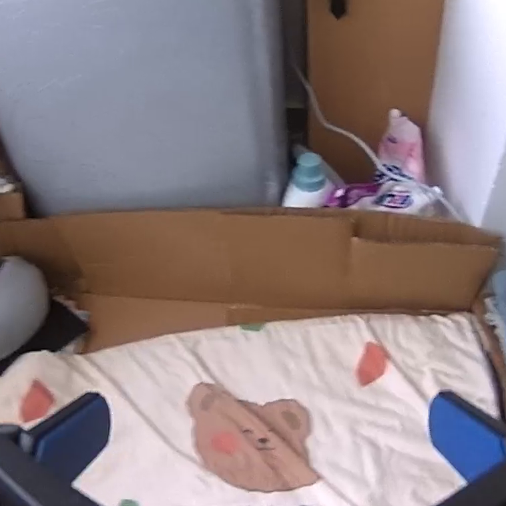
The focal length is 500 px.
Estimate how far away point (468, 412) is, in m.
0.122
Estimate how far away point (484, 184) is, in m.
0.692
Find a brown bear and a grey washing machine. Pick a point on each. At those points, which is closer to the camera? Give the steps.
Brown bear: pixel (250, 442), depth ≈ 74.4 cm
Grey washing machine: pixel (120, 31), depth ≈ 58.0 cm
Compare the depths: 58.0 < 74.4
Closer: grey washing machine
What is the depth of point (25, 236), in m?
0.824
